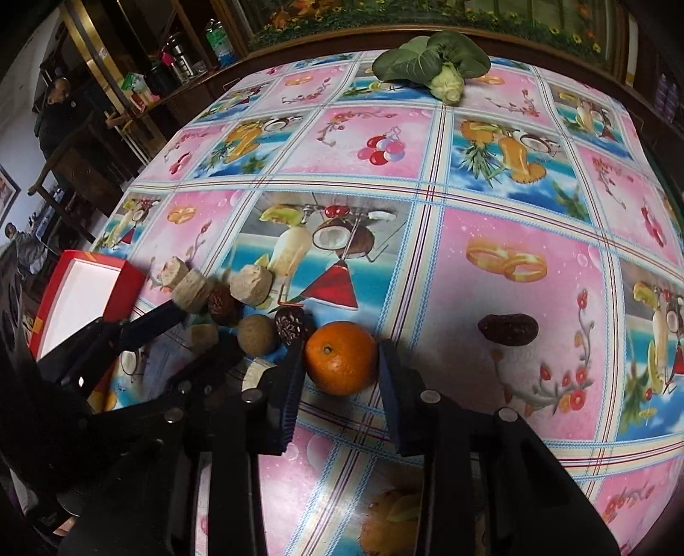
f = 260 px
Question: Is the orange located at column 340, row 354 less than 0.062 metres in width?
Answer: yes

Question: For the orange located at column 340, row 354 to reach the location of the beige chunk located at column 250, row 286, what distances along the camera's left/right, up/down and forward/back are needed?
Answer: left by 0.052 metres, up by 0.025 metres and forward by 0.047 metres

